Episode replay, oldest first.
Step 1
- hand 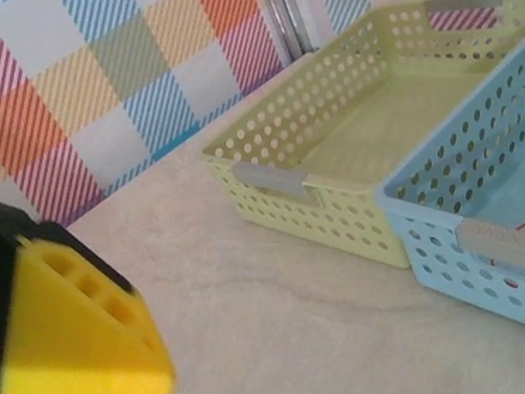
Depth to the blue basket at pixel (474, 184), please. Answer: 40.1 centimeters from the camera.
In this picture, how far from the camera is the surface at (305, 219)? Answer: Around 44.3 centimeters.
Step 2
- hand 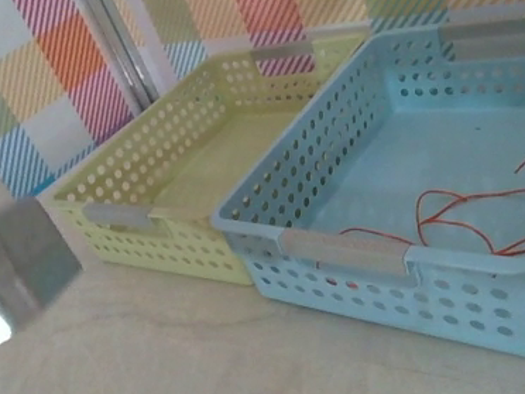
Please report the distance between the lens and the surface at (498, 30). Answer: That's 47.8 centimeters.
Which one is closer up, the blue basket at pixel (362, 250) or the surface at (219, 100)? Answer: Pretty sure it's the blue basket at pixel (362, 250).
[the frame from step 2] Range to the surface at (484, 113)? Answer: I'd say 51.7 centimeters.
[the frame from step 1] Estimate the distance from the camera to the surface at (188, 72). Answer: It's about 80.1 centimeters away.
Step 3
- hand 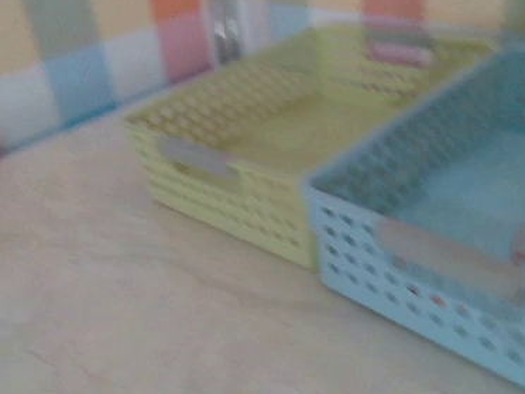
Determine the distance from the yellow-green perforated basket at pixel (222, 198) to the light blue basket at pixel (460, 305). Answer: Estimated: 19.6 centimeters.
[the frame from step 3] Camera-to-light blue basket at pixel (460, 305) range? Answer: 29.2 centimeters from the camera.
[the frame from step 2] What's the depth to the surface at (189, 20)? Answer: It's 76.8 centimeters away.
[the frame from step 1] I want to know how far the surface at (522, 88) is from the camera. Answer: Roughly 42.3 centimeters from the viewpoint.
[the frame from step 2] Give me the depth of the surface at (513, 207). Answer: About 40.4 centimeters.
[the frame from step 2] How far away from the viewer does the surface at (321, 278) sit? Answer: Close to 35.5 centimeters.
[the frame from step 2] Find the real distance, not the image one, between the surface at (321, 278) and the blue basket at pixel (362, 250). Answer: Around 6.4 centimeters, point to point.
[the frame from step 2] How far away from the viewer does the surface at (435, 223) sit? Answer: I'd estimate 41.8 centimeters.
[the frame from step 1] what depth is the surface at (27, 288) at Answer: The depth is 16.4 centimeters.
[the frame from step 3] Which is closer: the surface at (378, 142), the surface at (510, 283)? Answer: The surface at (510, 283) is nearer the lens.
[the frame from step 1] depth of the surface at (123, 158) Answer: Somewhere near 77.2 centimeters.
